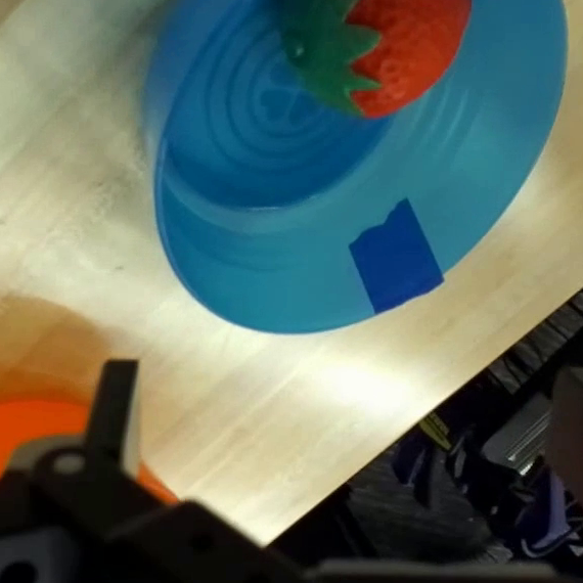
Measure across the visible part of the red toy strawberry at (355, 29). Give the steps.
Real size ≈ 4.6 cm
Opposite edges: (283, 29), (463, 29)
Apparent size = 463 - 283 = 180 px
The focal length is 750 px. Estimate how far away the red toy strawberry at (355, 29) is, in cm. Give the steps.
Depth = focal length · real size / apparent size = 750 · 4.6 / 180 = 19.2 cm
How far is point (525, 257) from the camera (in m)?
0.34
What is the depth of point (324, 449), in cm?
37.0
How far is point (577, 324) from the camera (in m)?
0.68
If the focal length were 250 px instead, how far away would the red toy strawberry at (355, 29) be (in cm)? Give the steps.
Depth = focal length · real size / apparent size = 250 · 4.6 / 180 = 6.4 cm
